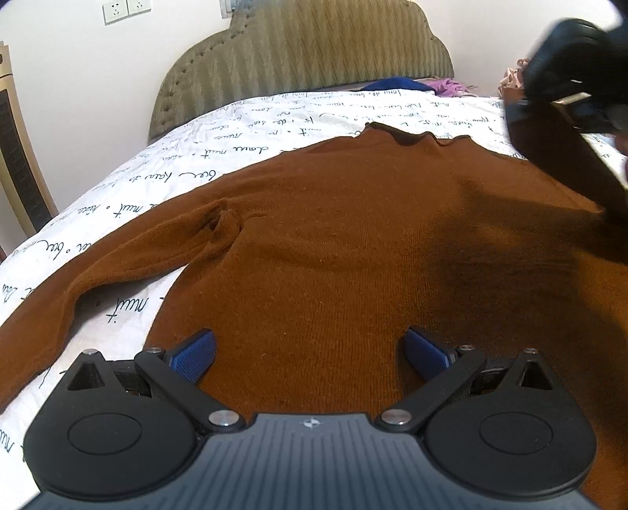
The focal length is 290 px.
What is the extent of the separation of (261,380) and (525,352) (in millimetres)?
110

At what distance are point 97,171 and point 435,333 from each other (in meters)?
1.095

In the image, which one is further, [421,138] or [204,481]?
[421,138]

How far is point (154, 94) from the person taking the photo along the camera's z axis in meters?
0.802

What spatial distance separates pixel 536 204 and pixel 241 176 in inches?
11.86

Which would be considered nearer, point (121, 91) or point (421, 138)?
point (421, 138)

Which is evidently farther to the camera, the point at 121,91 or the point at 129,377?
the point at 121,91

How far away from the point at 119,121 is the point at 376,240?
101.2cm

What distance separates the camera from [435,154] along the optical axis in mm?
324

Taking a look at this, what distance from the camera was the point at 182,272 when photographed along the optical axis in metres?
0.185

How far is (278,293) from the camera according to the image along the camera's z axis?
167 millimetres

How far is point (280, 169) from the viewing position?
30.4 cm

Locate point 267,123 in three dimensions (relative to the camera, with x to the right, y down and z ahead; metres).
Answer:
(-0.074, -0.233, 0.459)

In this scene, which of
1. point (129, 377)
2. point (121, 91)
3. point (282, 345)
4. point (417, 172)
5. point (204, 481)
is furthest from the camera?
point (121, 91)

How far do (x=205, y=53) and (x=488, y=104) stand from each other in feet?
3.029

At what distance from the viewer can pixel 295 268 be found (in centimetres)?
18.2

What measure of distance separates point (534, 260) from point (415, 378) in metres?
0.134

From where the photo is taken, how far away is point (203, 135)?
0.442 meters

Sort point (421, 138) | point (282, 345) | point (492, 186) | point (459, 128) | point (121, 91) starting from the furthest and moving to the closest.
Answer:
point (121, 91) → point (459, 128) → point (421, 138) → point (492, 186) → point (282, 345)

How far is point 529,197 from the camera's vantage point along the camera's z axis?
0.737ft

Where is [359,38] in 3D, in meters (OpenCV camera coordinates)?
(0.246, -1.107, 1.146)

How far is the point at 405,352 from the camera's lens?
0.422 feet

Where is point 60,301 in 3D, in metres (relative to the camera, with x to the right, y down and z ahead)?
(-0.184, 0.031, 0.157)
